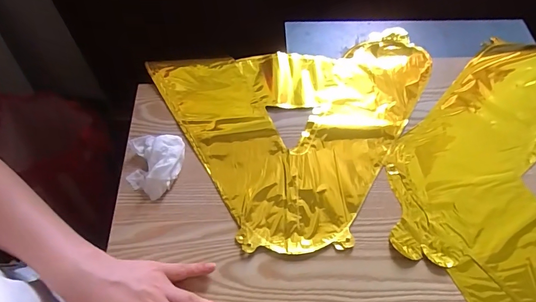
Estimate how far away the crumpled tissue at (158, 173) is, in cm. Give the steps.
Edge pixels: (153, 135), (153, 200)
Physical span ~ 7.6 cm
Span in the image = 200 - 135 = 65 px
Focal length ~ 370 px
Depth = focal length * physical span / span in the image = 370 * 7.6 / 65 = 43.3 cm
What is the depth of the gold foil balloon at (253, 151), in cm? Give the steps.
Edge pixels: (146, 65), (432, 65)
Physical span ~ 37.7 cm
Span in the image = 432 - 146 = 286 px
Depth = focal length * physical span / span in the image = 370 * 37.7 / 286 = 48.8 cm
